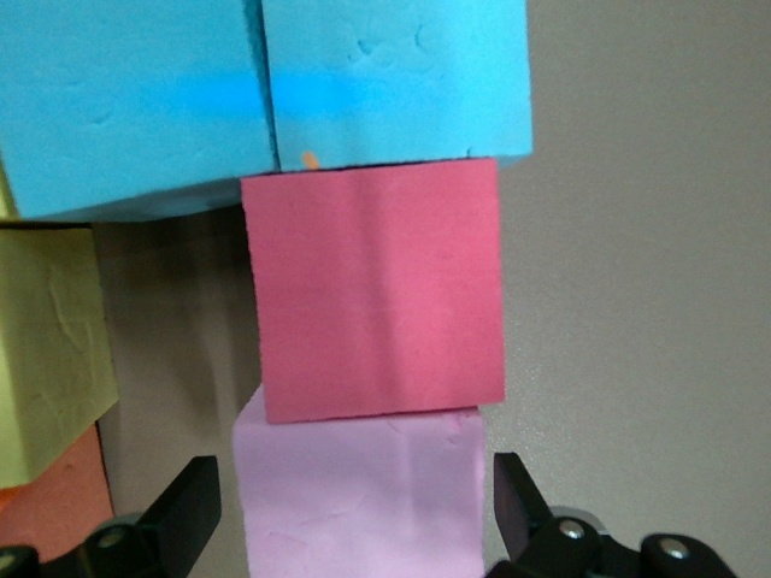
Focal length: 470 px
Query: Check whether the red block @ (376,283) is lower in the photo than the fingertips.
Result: no
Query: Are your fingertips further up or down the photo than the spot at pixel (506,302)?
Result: down
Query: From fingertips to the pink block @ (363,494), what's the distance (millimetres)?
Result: 48 mm
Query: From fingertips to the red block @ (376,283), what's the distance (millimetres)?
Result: 82 mm
